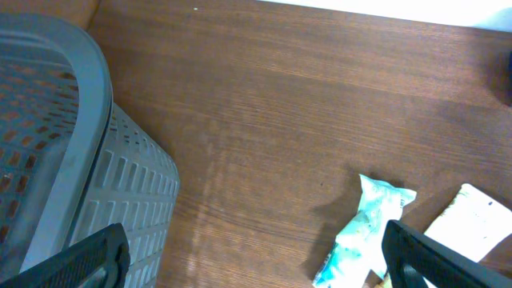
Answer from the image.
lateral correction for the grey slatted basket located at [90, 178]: 9.9 cm to the left
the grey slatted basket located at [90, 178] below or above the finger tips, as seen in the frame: above
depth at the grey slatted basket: 15.4 cm
